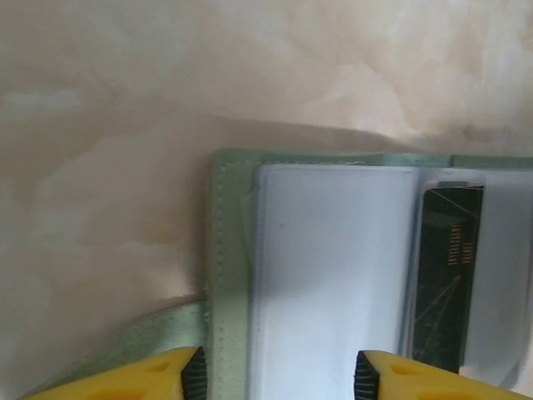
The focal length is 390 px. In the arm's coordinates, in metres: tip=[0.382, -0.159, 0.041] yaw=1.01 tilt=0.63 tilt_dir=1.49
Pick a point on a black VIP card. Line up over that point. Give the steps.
Black VIP card: pixel (451, 211)
Where the gripper would land: (244, 336)
Offset right in the image ≈ 0.071 m
Offset up in the image ≈ 0.033 m
Image right, in the arm's axes = (cos(yaw), sin(yaw)) = (cos(1.01), sin(1.01)) = (0.532, 0.847)
Image up, in the arm's axes = (-sin(yaw), cos(yaw)) = (-0.847, 0.532)
Move = offset right × image right + offset up × image up = 0.071 × (0.532, 0.847) + 0.033 × (-0.847, 0.532) = (0.010, 0.078) m
Target = tip + move = (0.382, -0.159) + (0.010, 0.078) = (0.392, -0.081) m
Distance to move = √(0.010² + 0.078²) = 0.079 m
Already lined up (within 0.02 m)? 0.079 ≥ 0.02, so no
